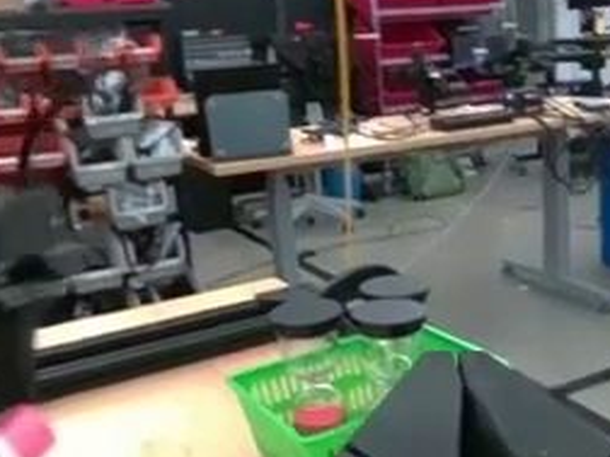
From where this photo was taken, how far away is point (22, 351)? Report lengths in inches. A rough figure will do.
18 in
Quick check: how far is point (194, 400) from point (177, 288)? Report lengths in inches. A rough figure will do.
70 in
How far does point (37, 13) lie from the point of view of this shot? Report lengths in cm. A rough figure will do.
210 cm
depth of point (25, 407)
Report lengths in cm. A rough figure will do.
46 cm
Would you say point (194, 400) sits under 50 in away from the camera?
yep
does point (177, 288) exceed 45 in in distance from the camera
yep
